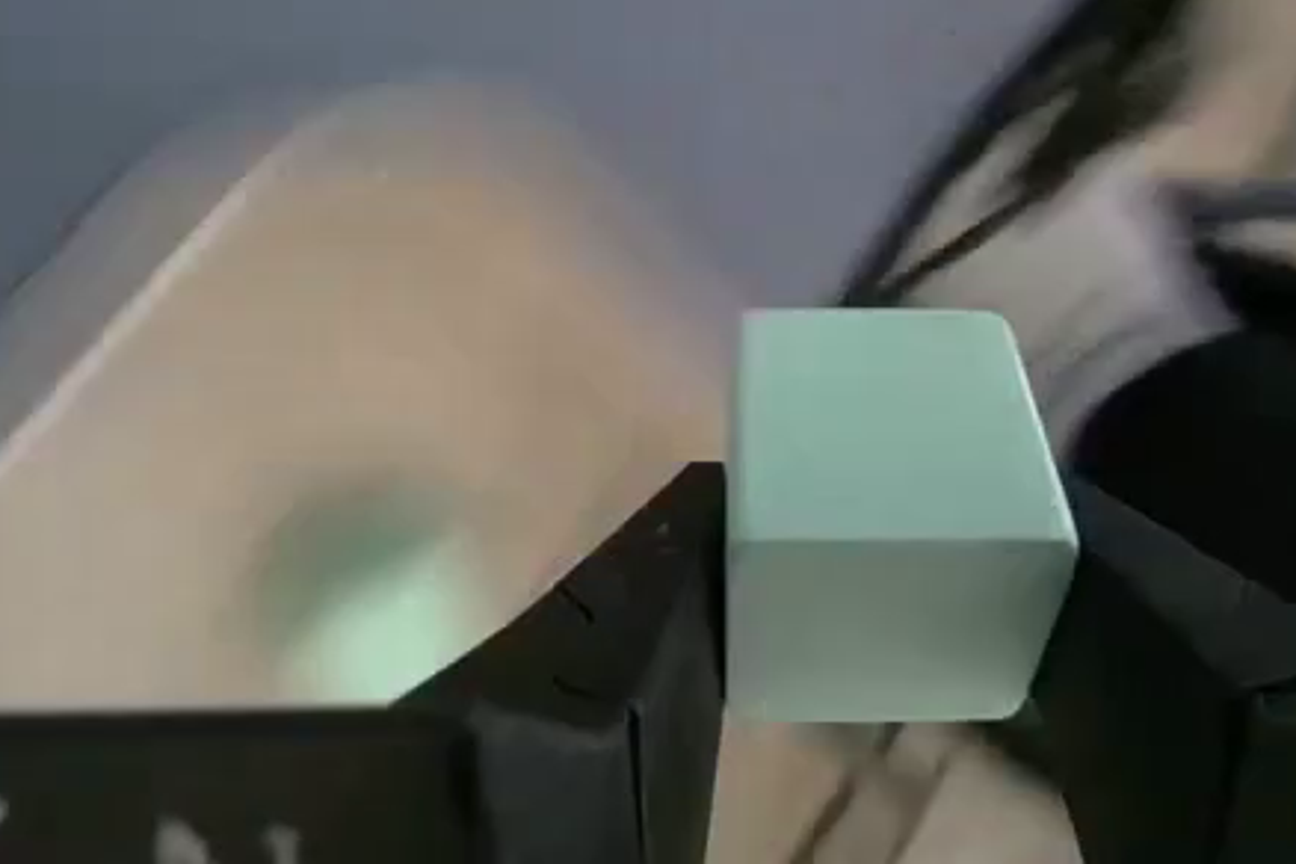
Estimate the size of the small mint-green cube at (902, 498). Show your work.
Physical span ≈ 4.2 cm
Opposite edges: (902, 312), (902, 720)
Span in the image = 720 − 312 = 408 px
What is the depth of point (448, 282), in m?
0.203
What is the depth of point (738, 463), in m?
0.087
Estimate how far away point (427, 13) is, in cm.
18.5
